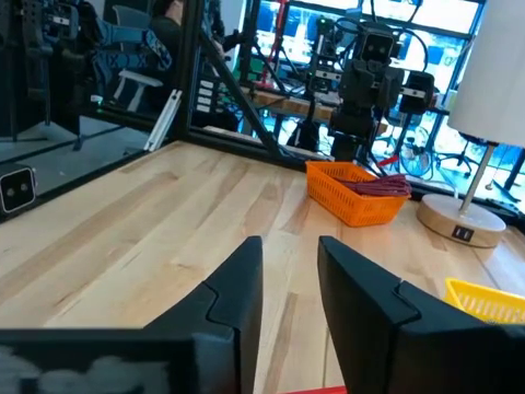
Does the yellow basket at <498, 306> lie on the left-hand or right-hand side of the gripper?
(1) right
(2) left
Answer: 1
Does the orange basket at <359, 209> lie on the left-hand or right-hand side of the gripper?
(1) left
(2) right
Answer: 2
Up or down relative to the camera picture to get the arm pointing at the yellow basket at <498, 306>?
(1) down
(2) up
Answer: 1
The yellow basket at <498, 306> is how far from the camera?
(1) 2855mm
(2) 1406mm
(3) 693mm
(4) 341mm
Answer: 4
How far forward along the gripper's axis does the orange basket at <359, 209> sit relative to the gripper's fingertips?
(1) 571mm
(2) 822mm
(3) 397mm
(4) 1182mm
Answer: 3
